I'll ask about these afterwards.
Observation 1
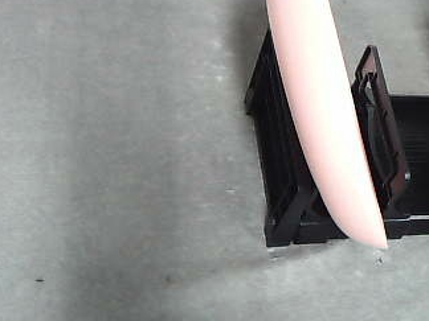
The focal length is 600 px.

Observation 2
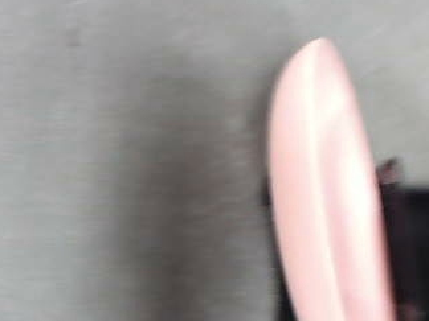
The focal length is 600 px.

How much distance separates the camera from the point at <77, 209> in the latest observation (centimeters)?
41.5 cm from the camera.

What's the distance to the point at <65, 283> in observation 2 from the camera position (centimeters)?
Close to 39.3 cm.

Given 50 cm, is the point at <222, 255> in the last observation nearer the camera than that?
yes

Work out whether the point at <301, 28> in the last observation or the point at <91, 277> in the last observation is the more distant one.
The more distant is the point at <301, 28> in the last observation.

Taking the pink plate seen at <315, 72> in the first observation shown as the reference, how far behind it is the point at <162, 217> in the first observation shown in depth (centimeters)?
I'd say 12.5 cm.

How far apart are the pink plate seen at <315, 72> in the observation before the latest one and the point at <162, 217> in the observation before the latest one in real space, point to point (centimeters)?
approx 16.6 cm

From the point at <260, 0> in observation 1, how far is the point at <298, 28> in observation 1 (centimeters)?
Around 24.6 cm.

